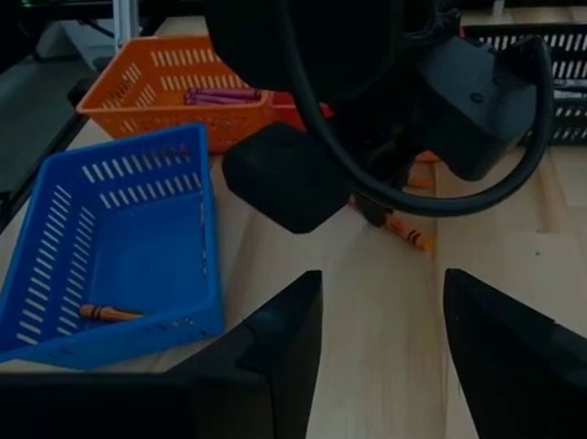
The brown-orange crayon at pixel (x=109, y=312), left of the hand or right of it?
Left
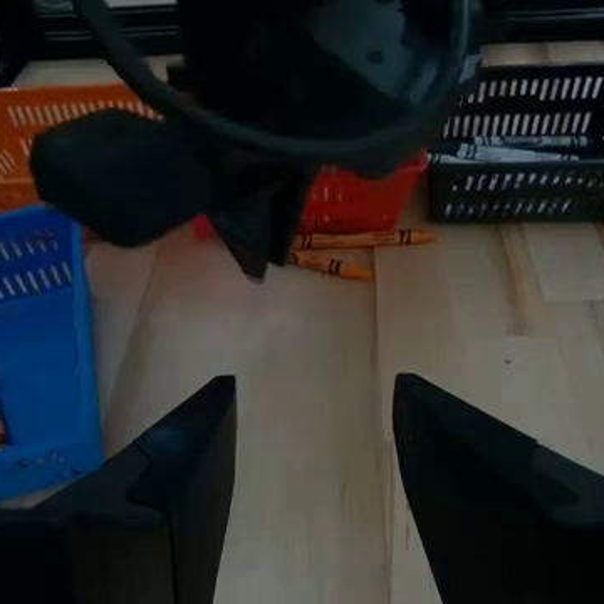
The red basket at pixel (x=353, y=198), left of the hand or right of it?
Right
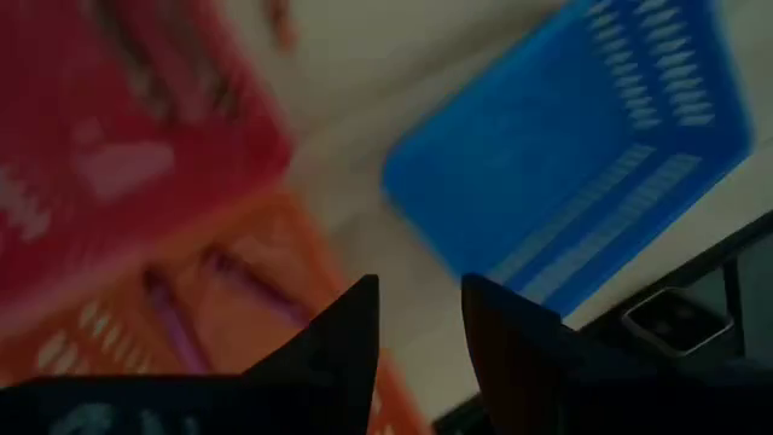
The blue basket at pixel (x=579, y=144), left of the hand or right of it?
Right
